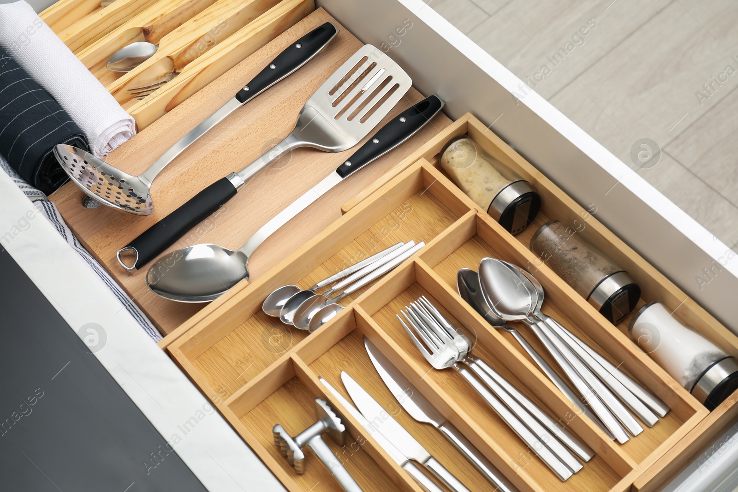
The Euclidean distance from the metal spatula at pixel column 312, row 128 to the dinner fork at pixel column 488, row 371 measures 11.0 inches.
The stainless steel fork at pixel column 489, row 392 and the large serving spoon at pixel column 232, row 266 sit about 9.4 inches from each other.
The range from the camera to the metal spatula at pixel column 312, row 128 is 37.5 inches.
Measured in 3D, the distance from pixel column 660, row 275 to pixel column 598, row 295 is 2.1 inches.
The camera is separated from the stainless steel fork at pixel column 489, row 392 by 33.2 inches.
